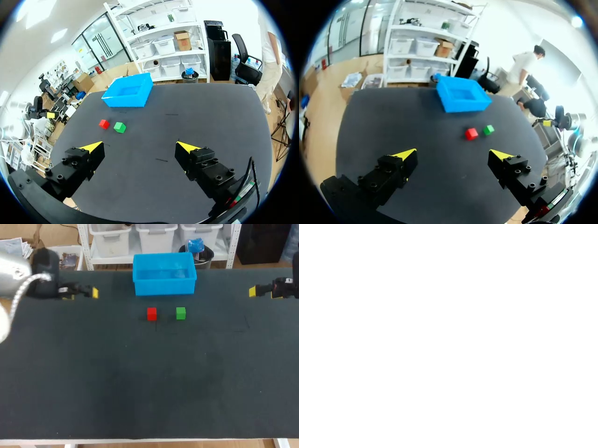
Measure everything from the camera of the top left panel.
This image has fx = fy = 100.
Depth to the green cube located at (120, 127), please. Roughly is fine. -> Approx. 35 cm
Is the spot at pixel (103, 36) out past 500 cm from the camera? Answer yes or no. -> No
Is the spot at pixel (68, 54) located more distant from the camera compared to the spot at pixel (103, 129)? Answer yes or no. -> Yes
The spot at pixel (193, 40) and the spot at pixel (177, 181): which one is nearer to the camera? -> The spot at pixel (177, 181)
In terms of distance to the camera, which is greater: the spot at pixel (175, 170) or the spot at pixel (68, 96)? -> The spot at pixel (68, 96)
